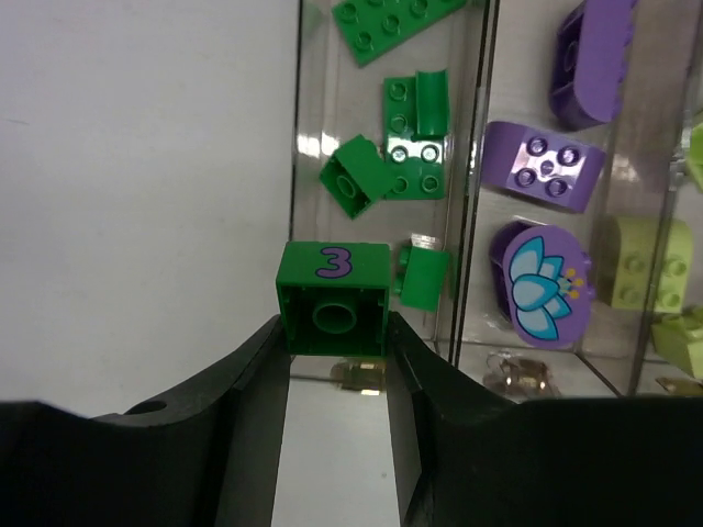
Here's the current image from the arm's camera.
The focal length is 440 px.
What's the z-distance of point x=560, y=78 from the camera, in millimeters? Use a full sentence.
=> The estimated depth of point x=560, y=78 from the camera is 213 mm.
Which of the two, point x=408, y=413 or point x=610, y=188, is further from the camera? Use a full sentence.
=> Checking point x=408, y=413 against point x=610, y=188, the farther from the camera turns out to be point x=610, y=188.
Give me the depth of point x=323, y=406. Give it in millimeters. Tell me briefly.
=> The camera's distance to point x=323, y=406 comes out to 269 mm.
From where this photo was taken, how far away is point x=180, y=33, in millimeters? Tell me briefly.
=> Measured from the camera, point x=180, y=33 is 235 mm away.
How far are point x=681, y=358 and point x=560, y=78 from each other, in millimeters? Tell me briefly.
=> The Euclidean distance from point x=681, y=358 to point x=560, y=78 measures 152 mm.
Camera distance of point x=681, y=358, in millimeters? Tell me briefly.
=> Point x=681, y=358 is at a depth of 214 mm.
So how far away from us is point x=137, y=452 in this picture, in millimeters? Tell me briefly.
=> From the lens, point x=137, y=452 is about 46 mm away.
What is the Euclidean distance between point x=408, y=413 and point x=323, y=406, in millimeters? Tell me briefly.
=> The straight-line distance between point x=408, y=413 and point x=323, y=406 is 197 mm.
